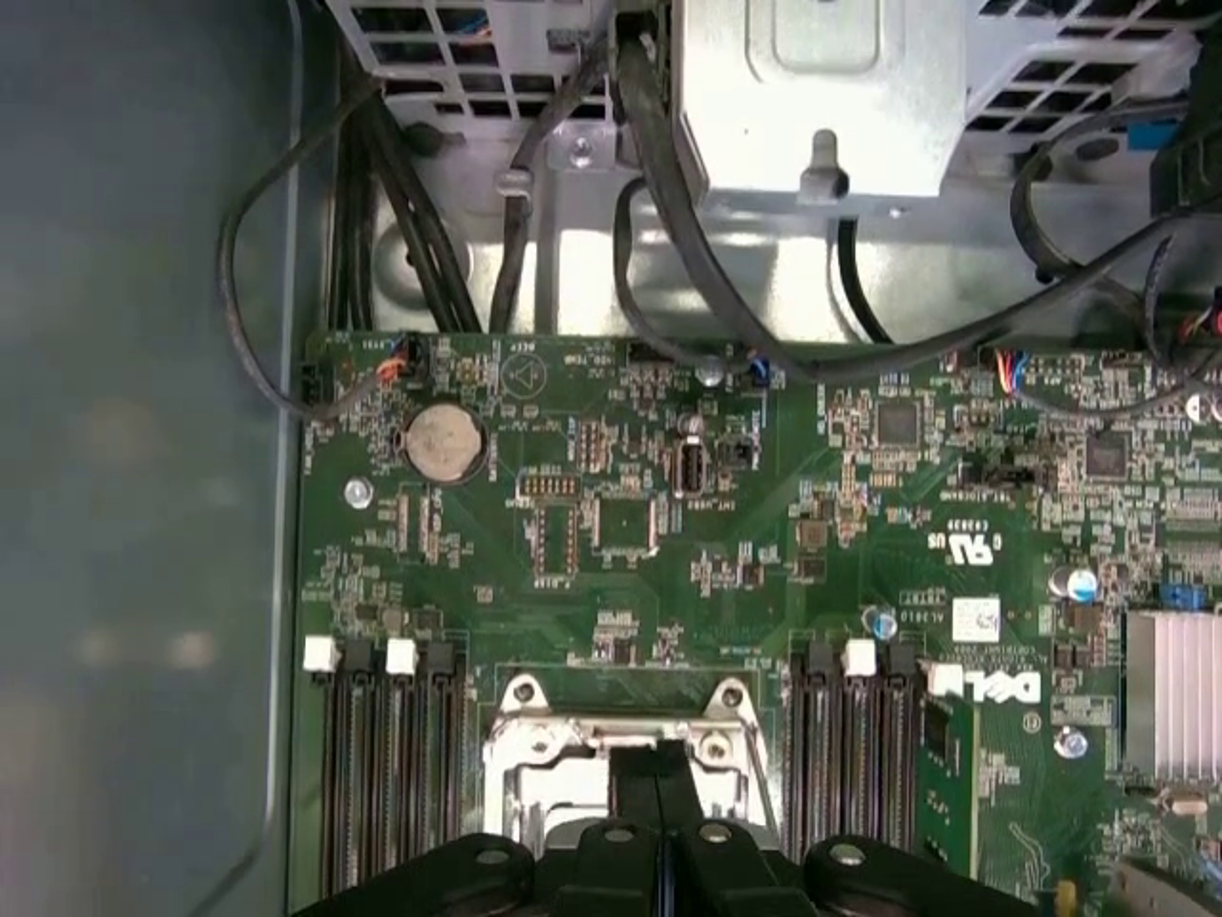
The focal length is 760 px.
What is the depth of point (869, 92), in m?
0.13
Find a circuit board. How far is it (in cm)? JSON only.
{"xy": [596, 516], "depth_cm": 20.6}
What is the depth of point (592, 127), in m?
0.22
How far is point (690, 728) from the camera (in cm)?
19.9
